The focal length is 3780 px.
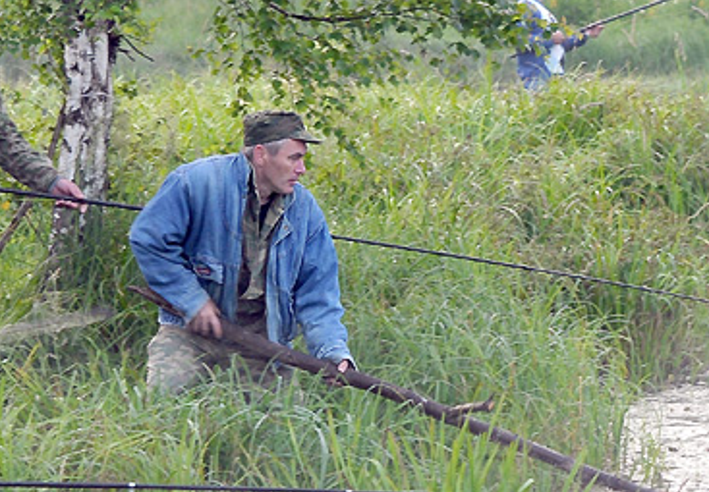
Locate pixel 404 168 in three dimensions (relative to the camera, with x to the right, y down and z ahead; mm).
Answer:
(208, -320, 15650)

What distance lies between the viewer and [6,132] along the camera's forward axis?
11418 millimetres

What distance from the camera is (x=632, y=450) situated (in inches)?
521

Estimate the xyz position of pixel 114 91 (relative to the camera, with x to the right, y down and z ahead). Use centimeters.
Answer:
(-87, -56, 1371)

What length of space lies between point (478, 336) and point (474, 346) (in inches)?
10.8

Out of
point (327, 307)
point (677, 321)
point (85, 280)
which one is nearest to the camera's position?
point (327, 307)

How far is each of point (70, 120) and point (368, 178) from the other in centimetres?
247

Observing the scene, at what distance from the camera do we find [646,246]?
15742 millimetres

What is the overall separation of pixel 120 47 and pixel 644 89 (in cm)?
568

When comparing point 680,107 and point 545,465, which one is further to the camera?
point 680,107

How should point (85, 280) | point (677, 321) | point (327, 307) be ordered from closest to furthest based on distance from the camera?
point (327, 307) < point (85, 280) < point (677, 321)

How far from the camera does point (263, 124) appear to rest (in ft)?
34.6

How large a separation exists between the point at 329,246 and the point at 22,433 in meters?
1.66

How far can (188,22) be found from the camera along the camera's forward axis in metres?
42.0

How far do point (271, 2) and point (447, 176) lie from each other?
3082mm

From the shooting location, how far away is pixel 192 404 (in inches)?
399

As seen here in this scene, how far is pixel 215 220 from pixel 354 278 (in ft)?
8.15

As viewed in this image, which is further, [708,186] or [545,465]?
[708,186]

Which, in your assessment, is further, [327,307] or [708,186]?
[708,186]

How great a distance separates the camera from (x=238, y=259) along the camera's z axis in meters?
10.8

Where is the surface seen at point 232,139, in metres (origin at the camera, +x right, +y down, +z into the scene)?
(-0.49, -0.43, 15.22)

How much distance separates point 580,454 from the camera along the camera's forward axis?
438 inches

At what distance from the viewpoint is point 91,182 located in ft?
43.1
